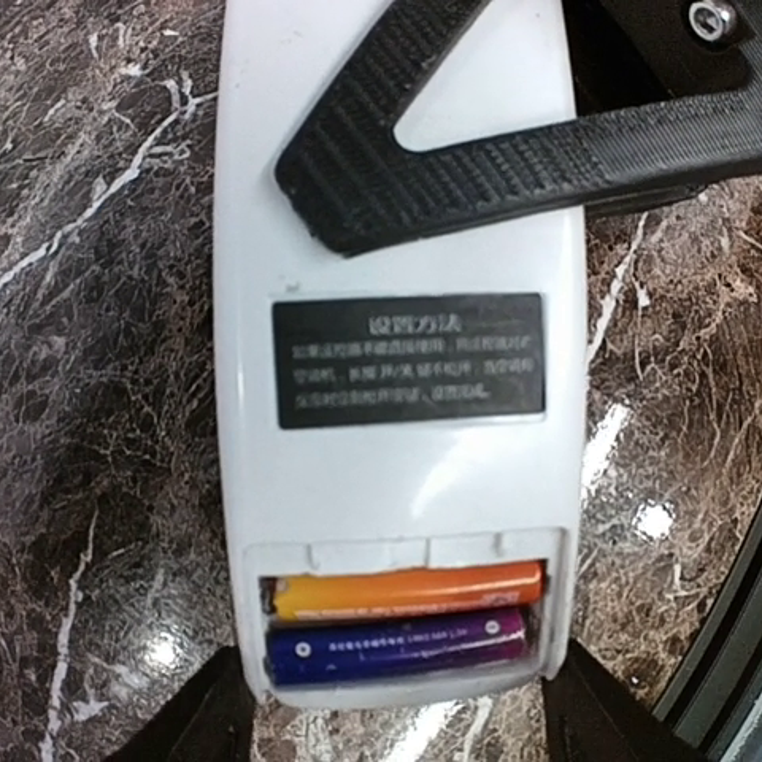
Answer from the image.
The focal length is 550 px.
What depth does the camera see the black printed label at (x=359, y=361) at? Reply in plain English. About 2.8 inches from the camera.
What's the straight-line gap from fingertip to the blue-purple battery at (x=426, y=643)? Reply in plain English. The blue-purple battery at (x=426, y=643) is 0.8 inches away.
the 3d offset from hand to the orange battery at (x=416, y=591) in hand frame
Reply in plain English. 0.1 inches to the right, 1.1 inches up and 0.2 inches back, gripper frame.
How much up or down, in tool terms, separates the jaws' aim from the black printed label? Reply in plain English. Jog 2.4 inches up.
